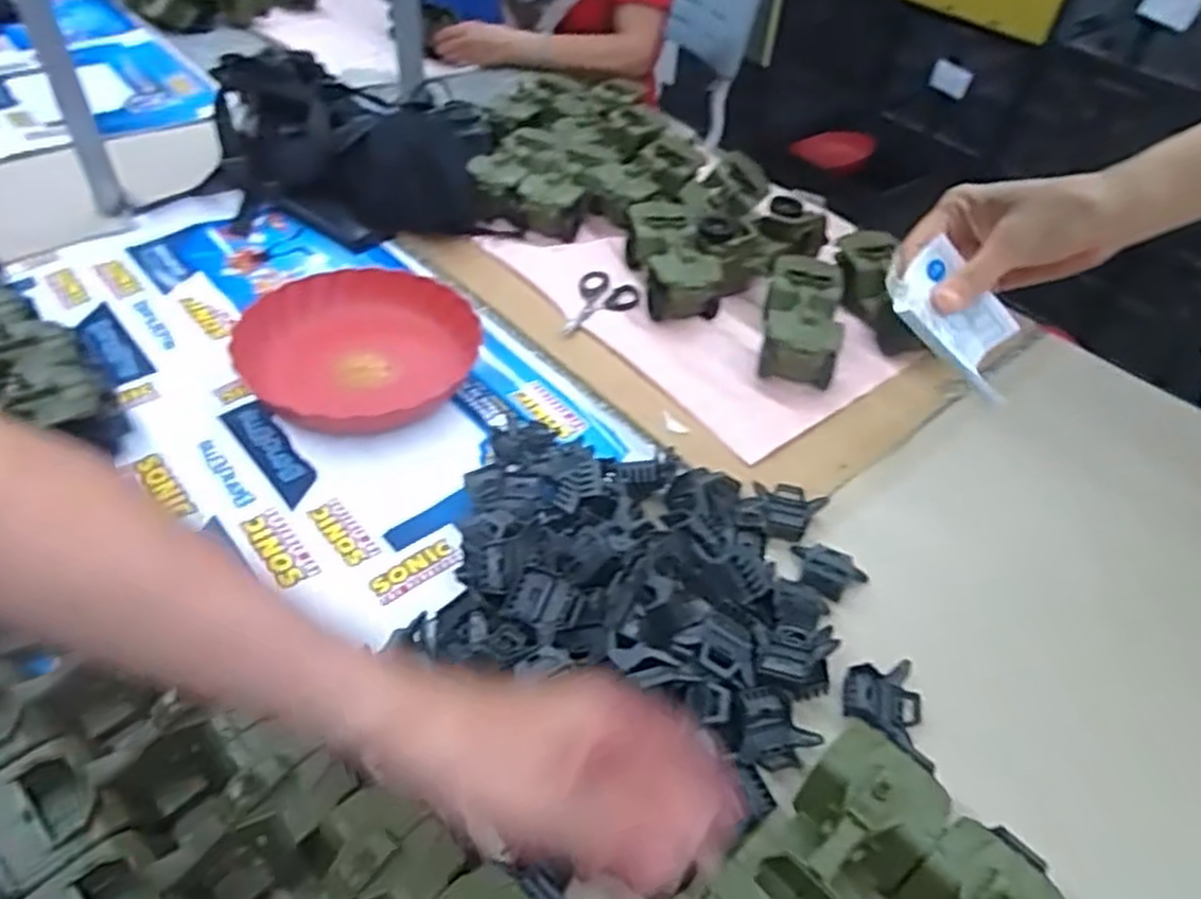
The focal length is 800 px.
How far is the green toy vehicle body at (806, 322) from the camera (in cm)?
91.0
